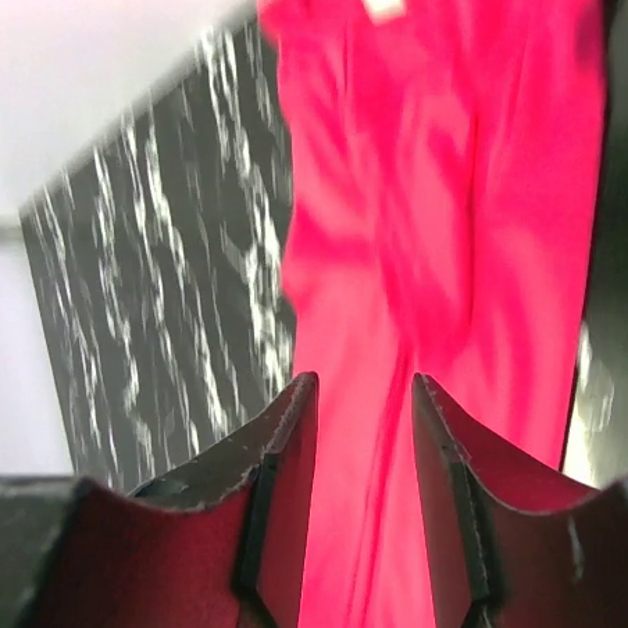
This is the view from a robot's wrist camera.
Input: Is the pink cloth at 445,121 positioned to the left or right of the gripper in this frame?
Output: Right
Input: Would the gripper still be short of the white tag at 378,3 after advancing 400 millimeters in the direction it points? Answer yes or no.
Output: No
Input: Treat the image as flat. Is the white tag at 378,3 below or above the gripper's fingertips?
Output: Above
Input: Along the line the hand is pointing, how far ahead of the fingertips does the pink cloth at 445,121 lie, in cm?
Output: Around 20.6 centimeters
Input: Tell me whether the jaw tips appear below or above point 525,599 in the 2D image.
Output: Above
